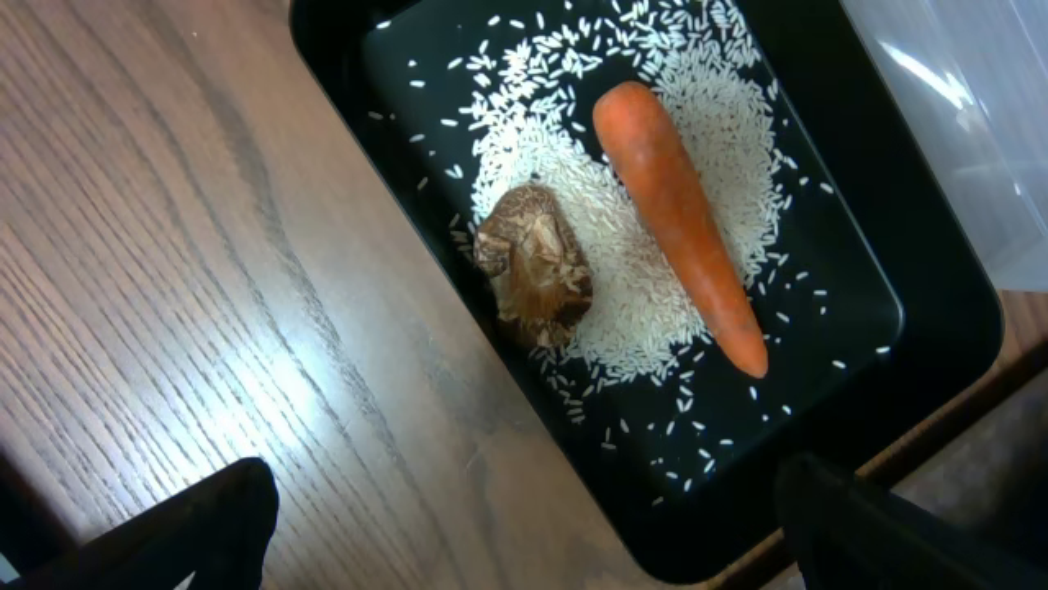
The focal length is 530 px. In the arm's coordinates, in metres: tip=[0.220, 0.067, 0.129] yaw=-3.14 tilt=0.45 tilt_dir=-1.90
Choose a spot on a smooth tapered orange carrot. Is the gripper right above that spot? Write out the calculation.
Smooth tapered orange carrot: pixel (639, 136)
Spot straight below the gripper: (475, 360)
Error right in the picture ~ 0.061 m
Error up in the picture ~ 0.092 m
Picture right, in the arm's axes = (cos(yaw), sin(yaw)) = (cos(-3.14), sin(-3.14)) = (-1.000, -0.002)
Picture up, in the arm's axes = (-sin(yaw), cos(yaw)) = (0.002, -1.000)
Move = error right * picture right + error up * picture up = 0.061 * (-1.000, -0.002) + 0.092 * (0.002, -1.000) = (-0.061, -0.092) m
Target = tip + move = (0.220, 0.067) + (-0.061, -0.092) = (0.159, -0.025) m
Length of the move = sqrt((-0.061)**2 + (-0.092)**2) = 0.110 m
Lined up (within 0.02 m)? 0.110 >= 0.02, so no
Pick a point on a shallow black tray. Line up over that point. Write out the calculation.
Shallow black tray: pixel (878, 245)
Spot straight below the gripper: (475, 360)
Error right in the picture ~ 0.190 m
Error up in the picture ~ 0.054 m
Picture right, in the arm's axes = (cos(yaw), sin(yaw)) = (cos(-3.14), sin(-3.14)) = (-1.000, -0.002)
Picture up, in the arm's axes = (-sin(yaw), cos(yaw)) = (0.002, -1.000)
Move = error right * picture right + error up * picture up = 0.190 * (-1.000, -0.002) + 0.054 * (0.002, -1.000) = (-0.190, -0.054) m
Target = tip + move = (0.220, 0.067) + (-0.190, -0.054) = (0.030, 0.013) m
Length of the move = sqrt((-0.190)**2 + (-0.054)**2) = 0.198 m
Lined up already (within 0.02 m)? 0.198 >= 0.02, so no
